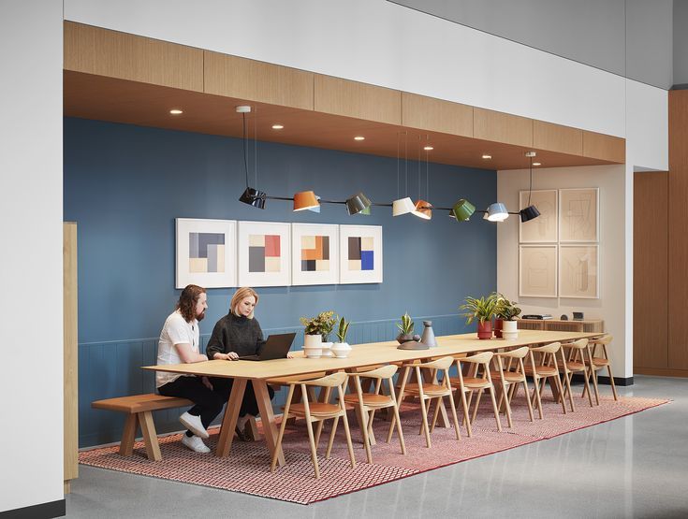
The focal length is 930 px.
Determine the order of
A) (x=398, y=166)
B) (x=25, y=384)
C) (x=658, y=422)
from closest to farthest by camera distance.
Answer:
(x=25, y=384) → (x=658, y=422) → (x=398, y=166)

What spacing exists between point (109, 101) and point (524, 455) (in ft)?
14.1

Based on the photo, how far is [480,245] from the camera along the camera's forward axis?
41.8 feet

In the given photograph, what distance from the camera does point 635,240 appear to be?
12.9 meters

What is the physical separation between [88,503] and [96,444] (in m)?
2.06

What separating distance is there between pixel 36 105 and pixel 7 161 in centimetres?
39

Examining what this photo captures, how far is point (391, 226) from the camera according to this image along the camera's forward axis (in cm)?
1127

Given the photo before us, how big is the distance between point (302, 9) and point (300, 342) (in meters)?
3.74

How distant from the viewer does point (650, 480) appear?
6.70m

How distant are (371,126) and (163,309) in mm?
2551

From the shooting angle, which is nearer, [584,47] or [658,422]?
[658,422]

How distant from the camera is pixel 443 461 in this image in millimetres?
7246

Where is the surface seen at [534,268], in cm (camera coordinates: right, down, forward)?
(260, 13, 1263)

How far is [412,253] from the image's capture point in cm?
1158

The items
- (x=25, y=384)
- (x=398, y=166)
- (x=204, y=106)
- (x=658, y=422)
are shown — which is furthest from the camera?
(x=398, y=166)

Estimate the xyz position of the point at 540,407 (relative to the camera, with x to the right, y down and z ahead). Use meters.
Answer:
(1.95, 1.47, 9.23)

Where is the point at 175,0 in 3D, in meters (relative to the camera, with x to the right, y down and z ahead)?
(-1.19, -1.83, 6.57)

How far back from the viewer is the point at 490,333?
389 inches

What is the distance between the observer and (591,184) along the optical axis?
12148 mm

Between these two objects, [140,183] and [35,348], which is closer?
[35,348]

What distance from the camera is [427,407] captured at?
31.5ft

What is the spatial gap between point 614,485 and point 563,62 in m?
5.99

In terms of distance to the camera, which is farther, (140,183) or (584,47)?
(584,47)
